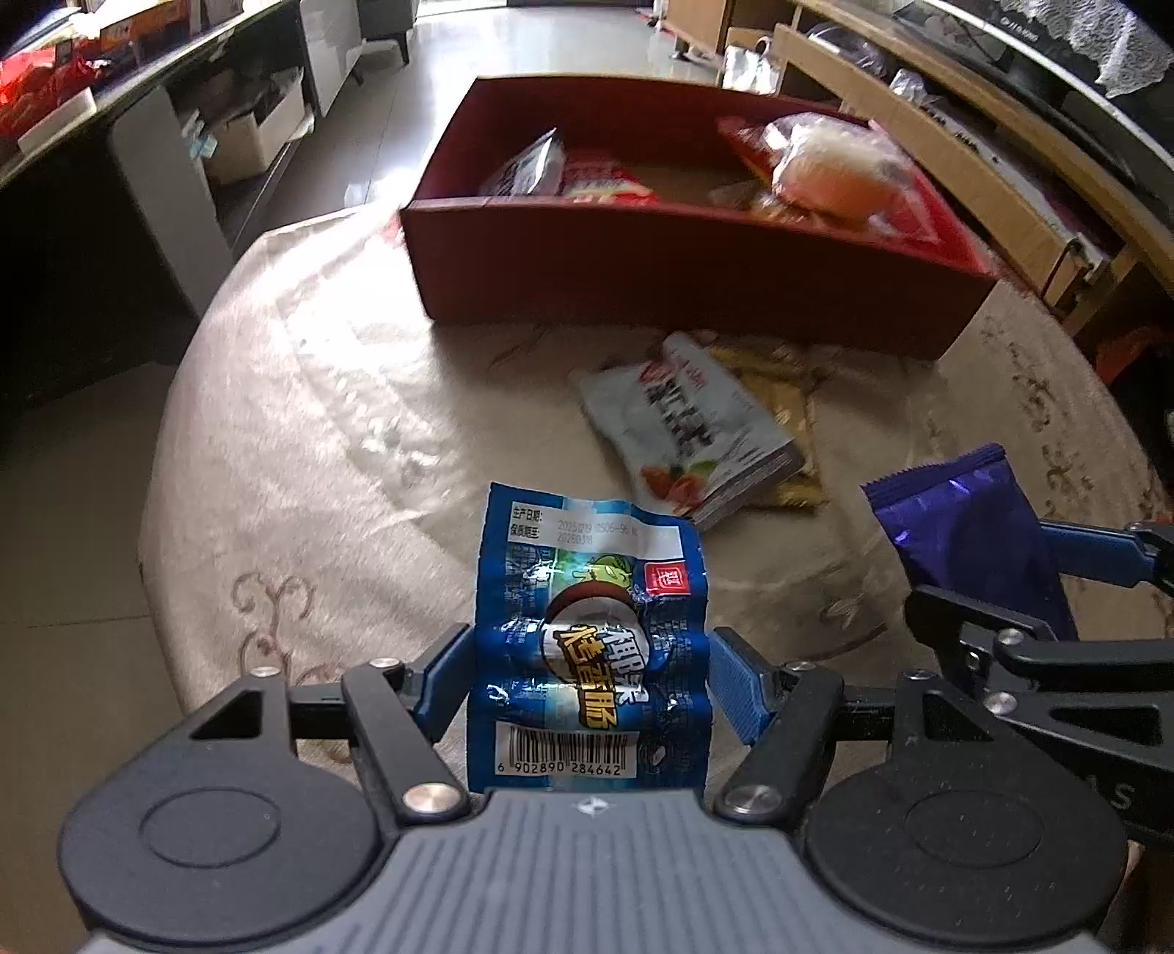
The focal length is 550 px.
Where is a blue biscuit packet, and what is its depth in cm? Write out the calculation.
Position in the image: (593, 647)
Edge pixels: (475, 637), (706, 637)
Apparent span = 706 - 475 = 231 px
True span ~ 5.7 cm
Distance from the camera = focal length * true span / apparent span = 550 * 5.7 / 231 = 13.6 cm
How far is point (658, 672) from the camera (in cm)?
12.9
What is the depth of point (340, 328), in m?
0.265
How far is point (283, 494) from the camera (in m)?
0.221
